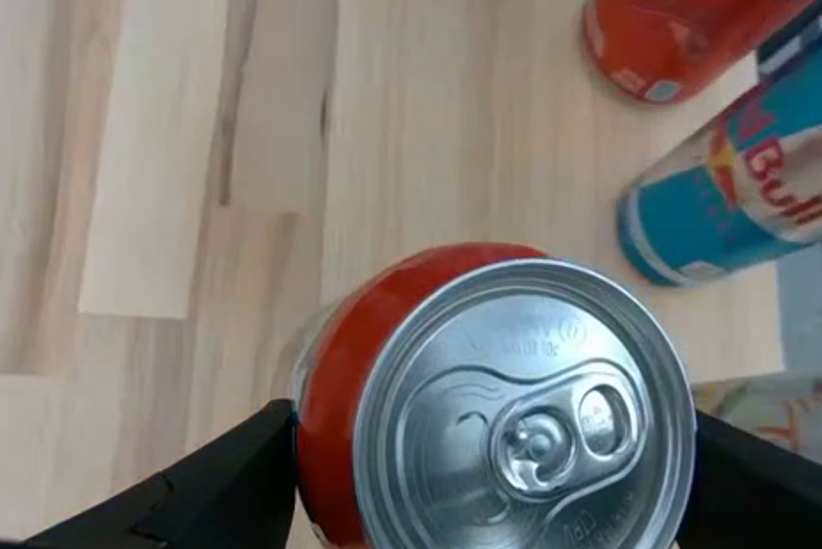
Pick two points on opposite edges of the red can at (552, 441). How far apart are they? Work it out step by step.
Actual size ≈ 6.1 cm
Endpoints: (299, 441), (693, 441)
Apparent size = 693 − 299 = 394 px
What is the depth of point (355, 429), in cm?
7.6
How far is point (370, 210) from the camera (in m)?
0.22
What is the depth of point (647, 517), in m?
0.09
